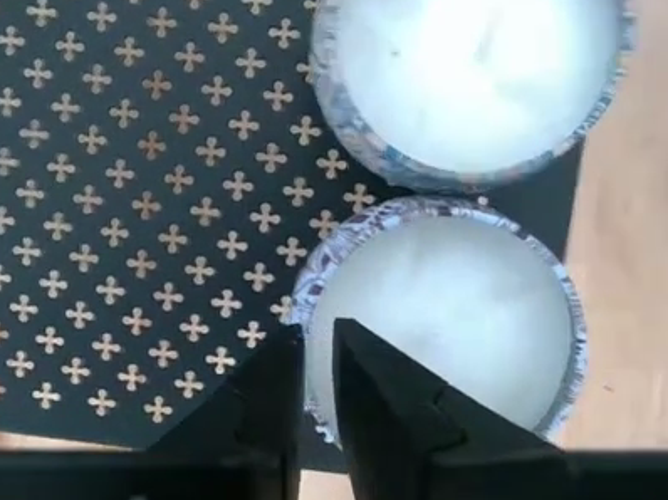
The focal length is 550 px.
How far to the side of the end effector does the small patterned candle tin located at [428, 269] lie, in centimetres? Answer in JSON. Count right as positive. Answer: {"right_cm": 2.1}
